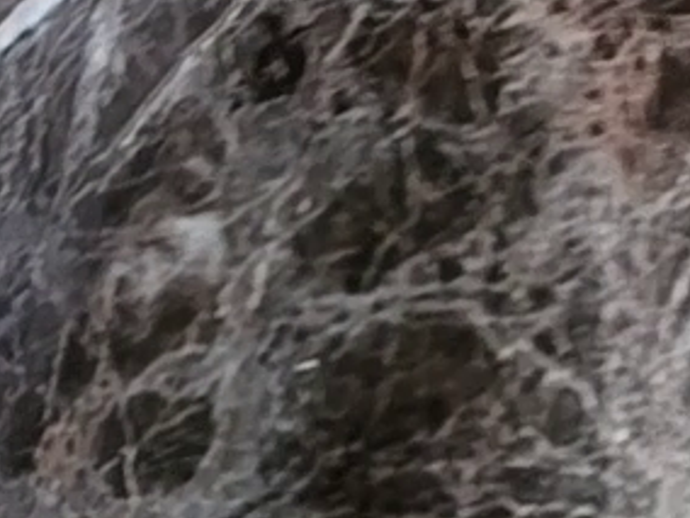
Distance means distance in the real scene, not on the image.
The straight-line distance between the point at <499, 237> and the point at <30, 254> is 0.068 meters.
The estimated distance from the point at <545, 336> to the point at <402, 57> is 0.043 meters.
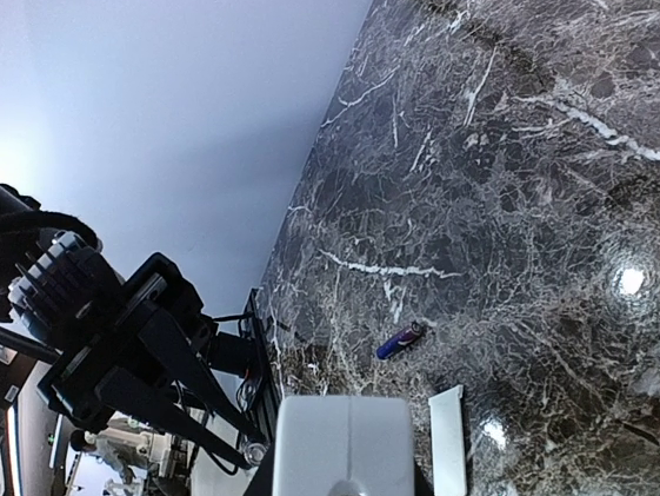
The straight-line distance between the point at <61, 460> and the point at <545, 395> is 1.163 meters.
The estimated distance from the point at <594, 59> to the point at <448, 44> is 0.196 meters.
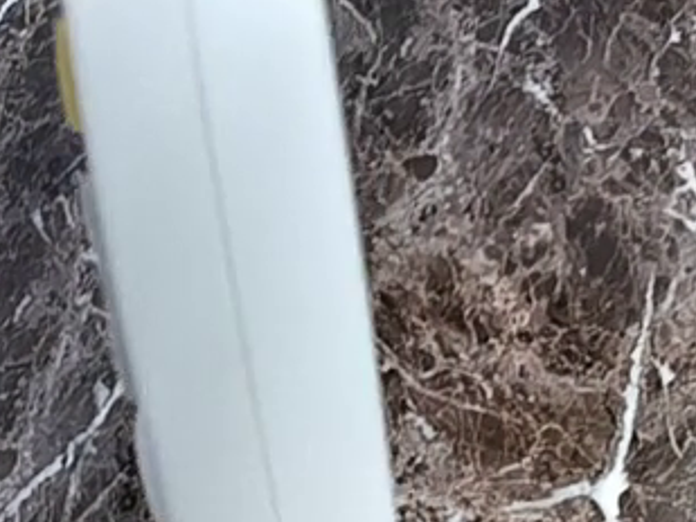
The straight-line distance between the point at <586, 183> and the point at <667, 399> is 0.113 meters.
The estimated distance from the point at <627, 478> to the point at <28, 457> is 0.265 meters.
